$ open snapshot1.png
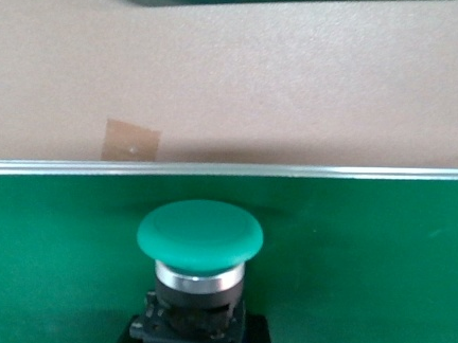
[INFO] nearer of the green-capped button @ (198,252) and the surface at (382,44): The green-capped button @ (198,252).
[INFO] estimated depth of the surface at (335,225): 0.14 meters.
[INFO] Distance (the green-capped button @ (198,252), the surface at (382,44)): 0.14 meters.
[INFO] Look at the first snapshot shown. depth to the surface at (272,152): 0.21 meters.
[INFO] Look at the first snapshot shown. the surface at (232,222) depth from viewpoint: 0.13 meters.
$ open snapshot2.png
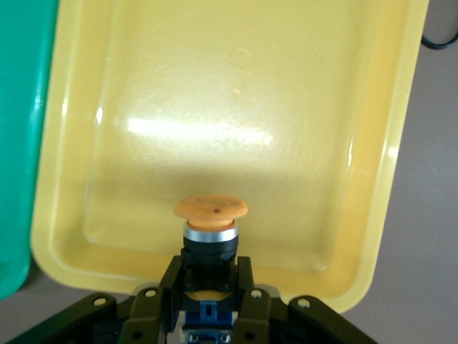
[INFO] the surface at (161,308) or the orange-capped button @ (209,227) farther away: The orange-capped button @ (209,227).
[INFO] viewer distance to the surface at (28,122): 0.20 meters.
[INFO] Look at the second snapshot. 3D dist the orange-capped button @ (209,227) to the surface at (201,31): 0.17 meters.
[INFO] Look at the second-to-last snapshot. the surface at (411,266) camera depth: 0.14 meters.
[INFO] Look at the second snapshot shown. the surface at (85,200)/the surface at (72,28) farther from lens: The surface at (85,200).
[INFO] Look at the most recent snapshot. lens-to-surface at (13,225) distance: 0.22 meters.
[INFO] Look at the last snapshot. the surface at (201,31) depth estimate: 0.23 meters.
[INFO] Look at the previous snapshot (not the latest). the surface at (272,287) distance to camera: 0.15 meters.
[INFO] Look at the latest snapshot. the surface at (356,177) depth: 0.24 meters.
